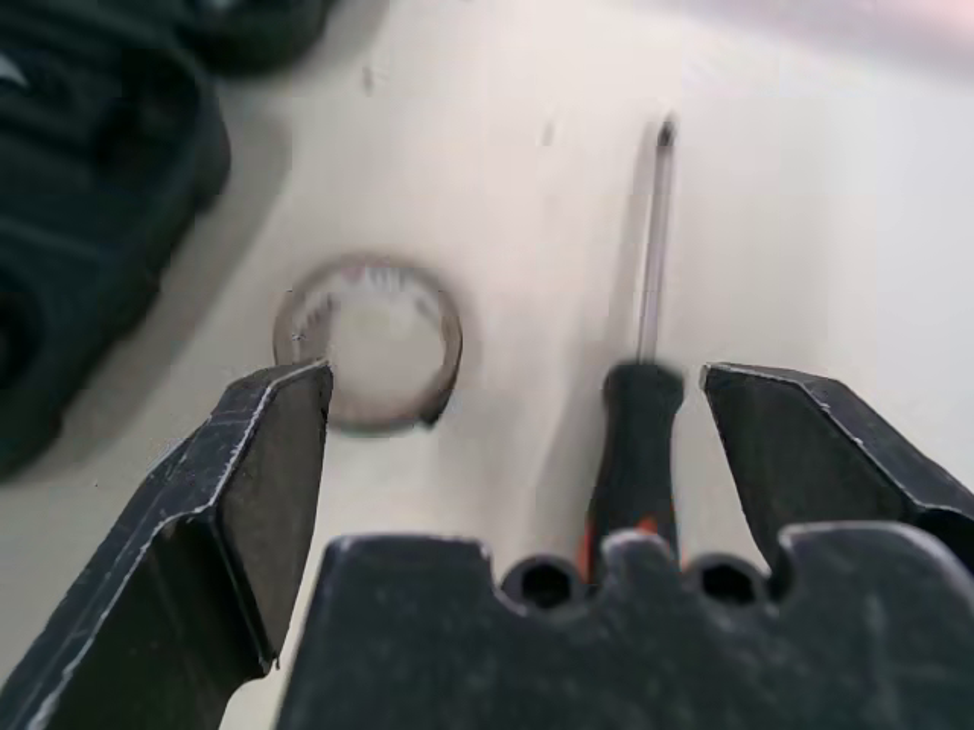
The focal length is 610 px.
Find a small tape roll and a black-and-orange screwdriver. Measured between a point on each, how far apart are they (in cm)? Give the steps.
Small tape roll: pixel (372, 339), depth ≈ 16.0 cm
Black-and-orange screwdriver: pixel (639, 390), depth ≈ 15.7 cm
Gap across the image ≈ 7.1 cm
Depth gap = 16.0 − 15.7 = 0.3 cm
Straight-line distance = √(gap across the image² + depth gap²) = √(7.1² + 0.3²) = 7.1 cm
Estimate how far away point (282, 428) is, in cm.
7.6
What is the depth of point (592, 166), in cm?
19.0
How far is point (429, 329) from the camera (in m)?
0.16
